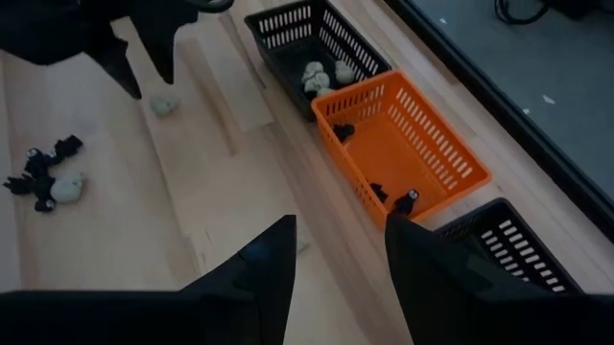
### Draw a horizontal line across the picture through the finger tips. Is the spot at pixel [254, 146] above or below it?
above

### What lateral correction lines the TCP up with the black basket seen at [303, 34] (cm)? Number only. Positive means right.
-2

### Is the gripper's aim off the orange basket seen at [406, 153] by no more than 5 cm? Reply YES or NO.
NO

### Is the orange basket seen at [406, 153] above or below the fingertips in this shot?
above

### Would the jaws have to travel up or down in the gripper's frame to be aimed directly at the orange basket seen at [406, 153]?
down

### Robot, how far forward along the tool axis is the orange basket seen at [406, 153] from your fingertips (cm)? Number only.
25

